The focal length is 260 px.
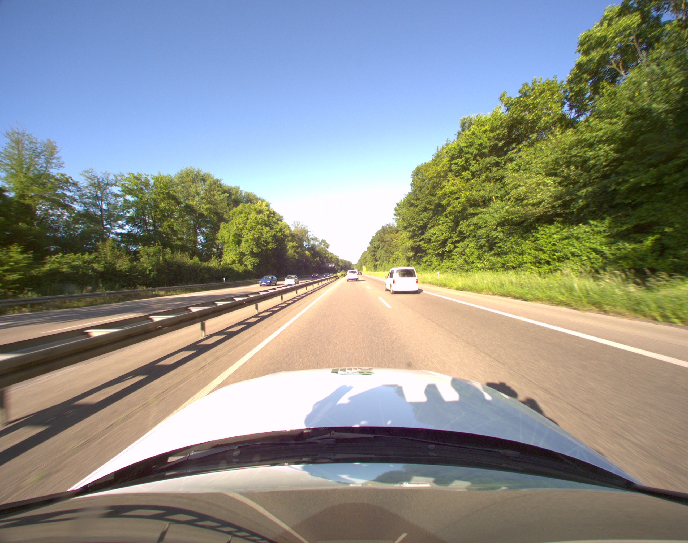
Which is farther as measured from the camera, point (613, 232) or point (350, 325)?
point (613, 232)

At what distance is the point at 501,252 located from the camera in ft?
64.7

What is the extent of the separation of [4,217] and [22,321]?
28780 mm

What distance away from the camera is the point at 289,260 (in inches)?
2829

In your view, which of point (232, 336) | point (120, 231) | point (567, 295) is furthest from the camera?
point (120, 231)

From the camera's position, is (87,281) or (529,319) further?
(87,281)

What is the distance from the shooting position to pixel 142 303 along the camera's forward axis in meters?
17.4

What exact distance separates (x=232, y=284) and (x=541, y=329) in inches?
1471

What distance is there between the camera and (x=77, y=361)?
3451 millimetres

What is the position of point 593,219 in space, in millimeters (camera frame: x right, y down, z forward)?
(11994, -2449, 12623)

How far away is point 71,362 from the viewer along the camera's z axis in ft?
11.2

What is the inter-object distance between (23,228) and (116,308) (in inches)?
900

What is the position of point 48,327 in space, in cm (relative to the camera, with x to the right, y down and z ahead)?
(-1127, 212, 966)

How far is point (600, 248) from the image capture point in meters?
11.5

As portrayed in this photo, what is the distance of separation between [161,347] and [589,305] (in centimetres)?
1322

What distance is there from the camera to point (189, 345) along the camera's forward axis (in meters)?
6.15

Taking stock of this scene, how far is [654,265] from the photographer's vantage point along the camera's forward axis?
9900 mm

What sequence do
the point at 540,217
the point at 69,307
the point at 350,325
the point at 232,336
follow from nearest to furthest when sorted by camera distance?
the point at 232,336 < the point at 350,325 < the point at 540,217 < the point at 69,307

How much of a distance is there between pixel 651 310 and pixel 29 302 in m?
26.6

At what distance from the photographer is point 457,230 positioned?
28.3 metres

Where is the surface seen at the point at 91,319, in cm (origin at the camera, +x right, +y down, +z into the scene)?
(-1124, 213, 1125)

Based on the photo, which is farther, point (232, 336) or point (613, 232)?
point (613, 232)

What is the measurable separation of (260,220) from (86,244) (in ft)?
78.3
